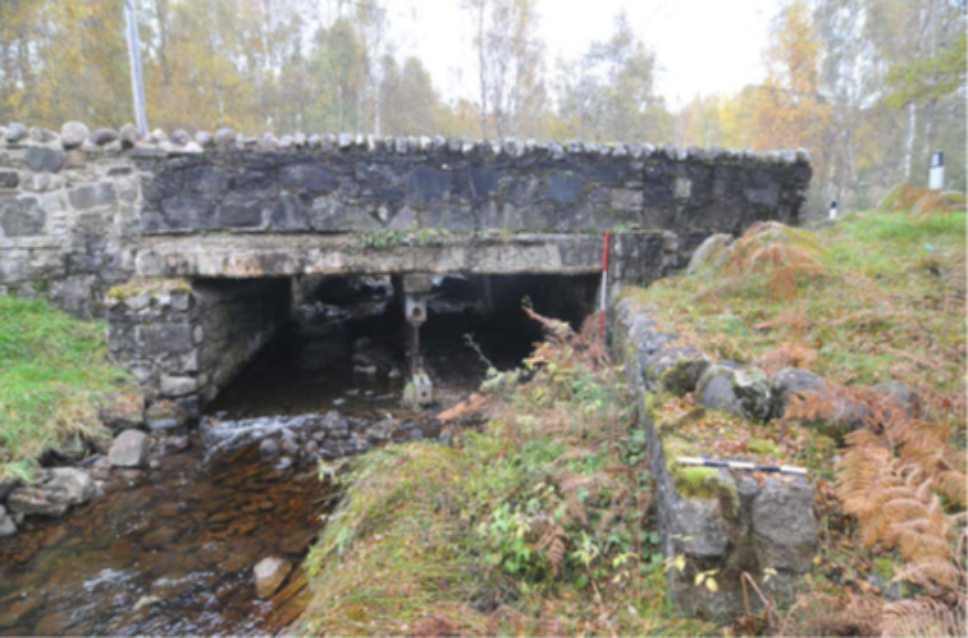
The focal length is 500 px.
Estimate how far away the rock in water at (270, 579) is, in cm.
320.7
